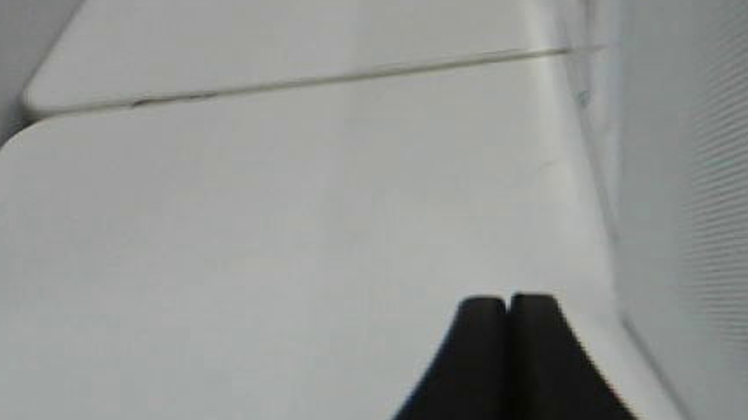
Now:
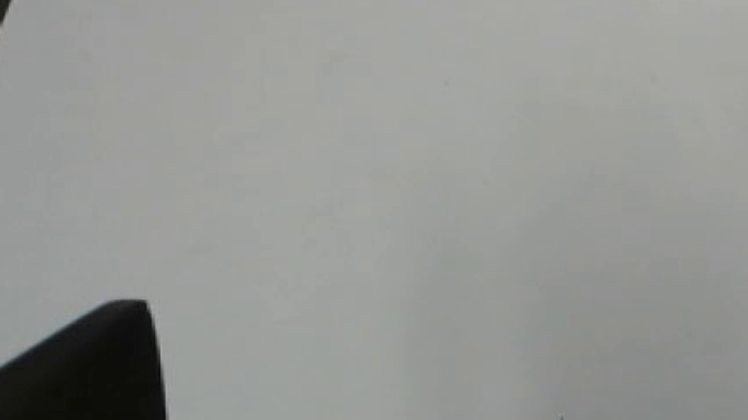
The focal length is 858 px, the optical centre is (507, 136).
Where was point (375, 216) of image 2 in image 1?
out of view
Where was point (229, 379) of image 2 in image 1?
out of view
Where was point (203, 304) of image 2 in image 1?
out of view
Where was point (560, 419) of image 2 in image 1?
out of view
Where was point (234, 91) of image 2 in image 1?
out of view
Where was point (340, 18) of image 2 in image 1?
out of view
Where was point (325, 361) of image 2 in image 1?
out of view
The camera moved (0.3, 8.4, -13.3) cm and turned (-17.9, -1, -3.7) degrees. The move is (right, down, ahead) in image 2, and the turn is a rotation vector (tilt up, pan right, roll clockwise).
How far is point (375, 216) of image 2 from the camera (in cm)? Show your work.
Match in image 1: out of view, so can't triangulate
Estimated depth ≈ 41.2 cm
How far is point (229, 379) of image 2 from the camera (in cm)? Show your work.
Match in image 1: out of view, so can't triangulate
Estimated depth ≈ 37.1 cm
